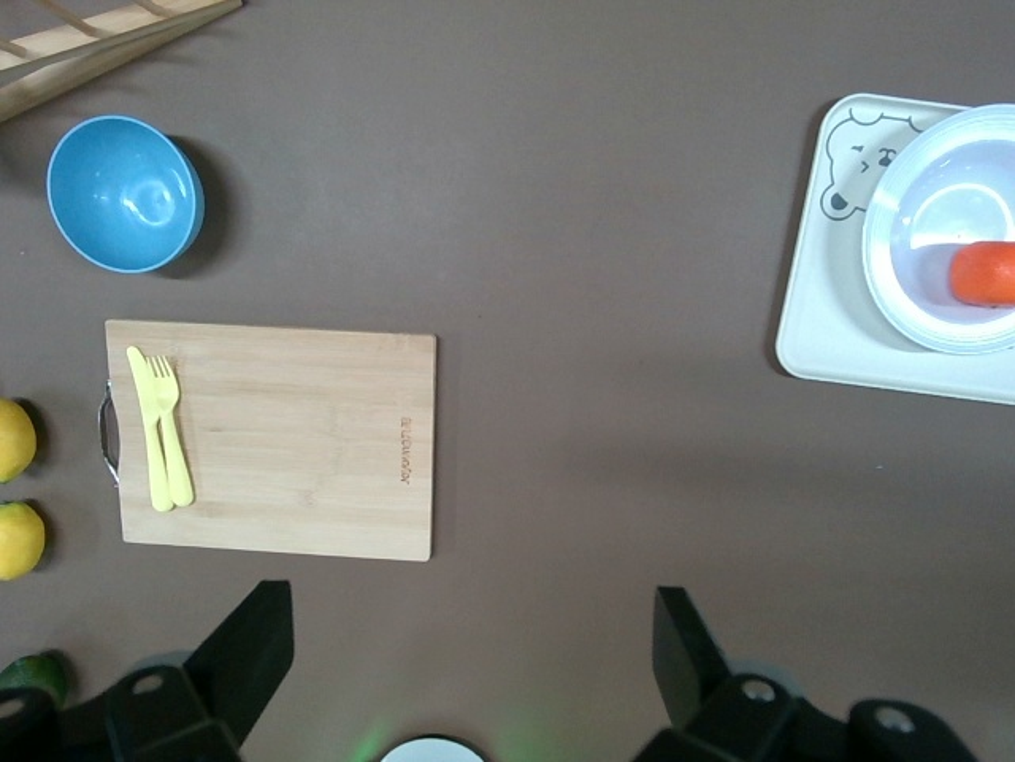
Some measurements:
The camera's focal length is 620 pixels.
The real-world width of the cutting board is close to 12.6 inches.
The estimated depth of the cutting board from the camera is 24.4 inches.
